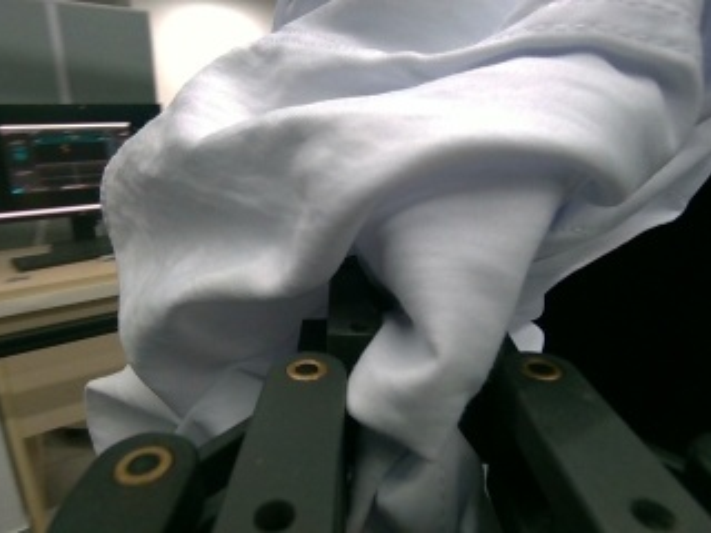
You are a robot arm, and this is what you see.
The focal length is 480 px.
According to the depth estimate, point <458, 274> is 0.07 m from the camera.
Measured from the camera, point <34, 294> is 1.19 m away.
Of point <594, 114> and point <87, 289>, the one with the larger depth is point <87, 289>.
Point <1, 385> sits 1.24 m from the camera.
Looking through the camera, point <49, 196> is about 1.60 m away.
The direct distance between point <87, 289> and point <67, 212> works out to 0.55 m.
